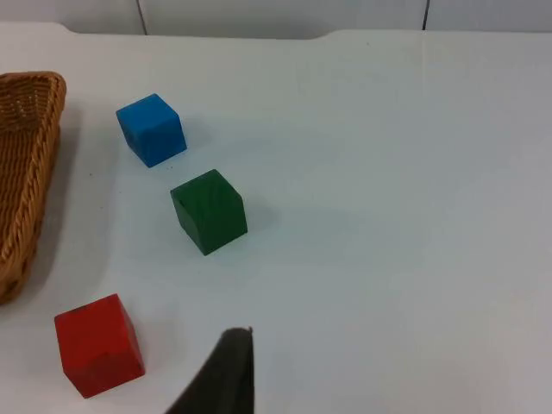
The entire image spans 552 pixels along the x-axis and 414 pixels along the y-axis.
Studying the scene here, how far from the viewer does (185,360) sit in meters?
0.427

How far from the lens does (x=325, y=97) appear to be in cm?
64.2

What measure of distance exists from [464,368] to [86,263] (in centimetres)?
34.2

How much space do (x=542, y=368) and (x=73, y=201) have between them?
458 millimetres

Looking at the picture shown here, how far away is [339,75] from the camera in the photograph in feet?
2.201

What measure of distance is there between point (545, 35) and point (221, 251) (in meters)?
0.536

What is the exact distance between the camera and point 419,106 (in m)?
0.621

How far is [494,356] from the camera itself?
16.28 inches

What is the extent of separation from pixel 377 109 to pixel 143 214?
296 millimetres

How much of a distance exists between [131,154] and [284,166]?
6.85 inches

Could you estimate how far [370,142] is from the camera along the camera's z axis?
58.5 cm

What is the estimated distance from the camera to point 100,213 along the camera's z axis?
0.537 metres

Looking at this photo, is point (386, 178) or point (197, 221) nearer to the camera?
point (197, 221)

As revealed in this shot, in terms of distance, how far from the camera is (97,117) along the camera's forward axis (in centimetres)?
64.1

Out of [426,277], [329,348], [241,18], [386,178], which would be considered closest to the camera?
[329,348]

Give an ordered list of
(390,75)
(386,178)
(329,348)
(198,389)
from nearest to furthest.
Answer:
1. (198,389)
2. (329,348)
3. (386,178)
4. (390,75)

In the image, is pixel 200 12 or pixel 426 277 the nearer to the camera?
pixel 426 277

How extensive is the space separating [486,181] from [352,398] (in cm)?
27.2

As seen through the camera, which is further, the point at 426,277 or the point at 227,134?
the point at 227,134

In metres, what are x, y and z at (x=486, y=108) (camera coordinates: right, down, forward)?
(0.243, -0.131, 0.612)

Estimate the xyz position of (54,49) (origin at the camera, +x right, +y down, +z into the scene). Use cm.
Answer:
(-30.9, -24.2, 74.5)

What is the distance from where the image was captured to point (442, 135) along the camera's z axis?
0.585 m

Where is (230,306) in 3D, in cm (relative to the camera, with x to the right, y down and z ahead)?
(-3.9, 7.4, 45.7)
